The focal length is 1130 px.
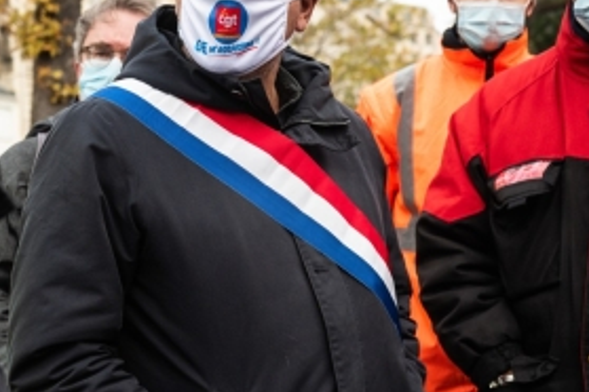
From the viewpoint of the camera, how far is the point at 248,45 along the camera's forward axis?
8.72ft

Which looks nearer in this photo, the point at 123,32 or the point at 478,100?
the point at 478,100

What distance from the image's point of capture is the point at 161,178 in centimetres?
239

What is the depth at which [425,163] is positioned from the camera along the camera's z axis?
3.98 m

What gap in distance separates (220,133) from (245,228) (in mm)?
240

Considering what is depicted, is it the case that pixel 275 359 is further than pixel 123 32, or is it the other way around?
pixel 123 32

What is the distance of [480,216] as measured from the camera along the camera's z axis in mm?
3041

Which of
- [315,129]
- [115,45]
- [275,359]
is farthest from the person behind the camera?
[115,45]

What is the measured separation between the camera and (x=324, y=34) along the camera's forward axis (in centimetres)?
2178

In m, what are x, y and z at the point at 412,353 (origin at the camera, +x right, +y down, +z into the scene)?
(0.30, 0.40, 2.88)

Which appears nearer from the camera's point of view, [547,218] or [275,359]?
[275,359]

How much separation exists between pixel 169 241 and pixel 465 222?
1014mm

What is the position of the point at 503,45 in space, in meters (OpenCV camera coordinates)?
(0.75, -0.54, 4.06)

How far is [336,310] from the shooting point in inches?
94.9

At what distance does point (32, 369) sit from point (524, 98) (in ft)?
4.84

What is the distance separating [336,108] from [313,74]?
0.40 ft

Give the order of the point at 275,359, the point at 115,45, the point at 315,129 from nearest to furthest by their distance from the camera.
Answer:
the point at 275,359
the point at 315,129
the point at 115,45

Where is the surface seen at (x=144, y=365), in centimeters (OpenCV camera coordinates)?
(-31, 36, 236)

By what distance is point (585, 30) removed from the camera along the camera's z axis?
2.88m

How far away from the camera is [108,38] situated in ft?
13.8

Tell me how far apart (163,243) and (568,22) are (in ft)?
4.21

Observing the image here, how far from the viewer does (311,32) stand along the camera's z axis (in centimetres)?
2182

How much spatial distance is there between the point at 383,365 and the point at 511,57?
75.2 inches
